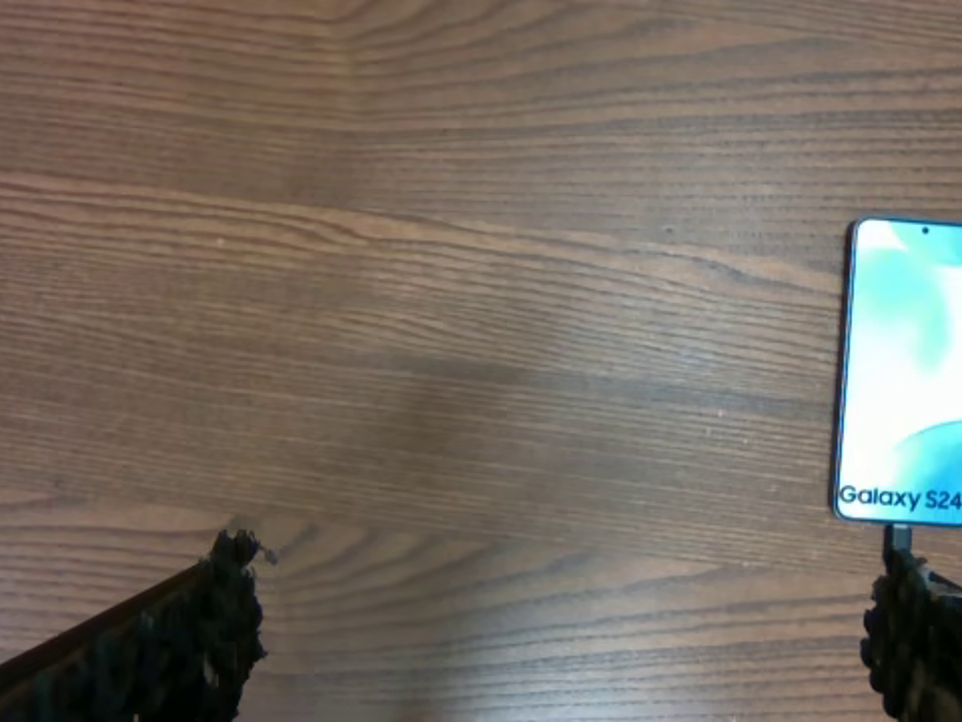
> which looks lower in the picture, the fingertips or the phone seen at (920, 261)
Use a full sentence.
The fingertips are lower in the picture.
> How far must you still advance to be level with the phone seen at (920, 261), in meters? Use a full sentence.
The along-axis distance from the fingertips to the phone seen at (920, 261) works out to 0.256m.
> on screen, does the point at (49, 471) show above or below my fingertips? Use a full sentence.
The point at (49, 471) appears above the fingertips in the shot.
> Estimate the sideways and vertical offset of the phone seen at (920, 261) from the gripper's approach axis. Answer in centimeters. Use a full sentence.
The alignment correction needed for the phone seen at (920, 261) in the gripper's frame is 18.1cm right and 2.9cm down.
